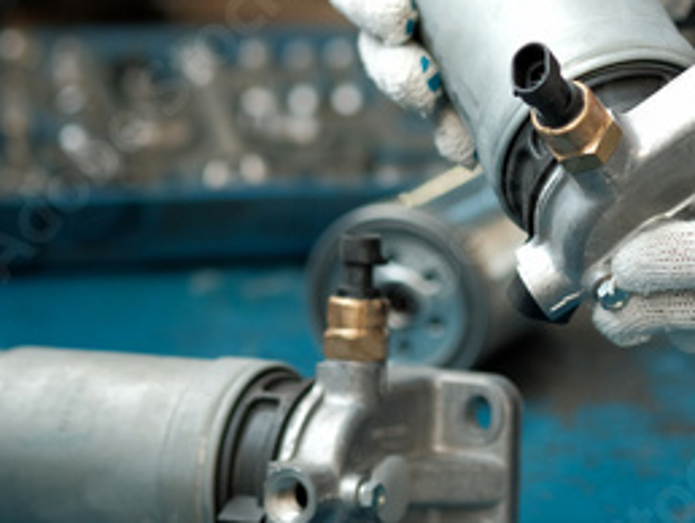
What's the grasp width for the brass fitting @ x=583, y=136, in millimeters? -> Roughly 24 mm.
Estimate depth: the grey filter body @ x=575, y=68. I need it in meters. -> Looks like 0.769 m.
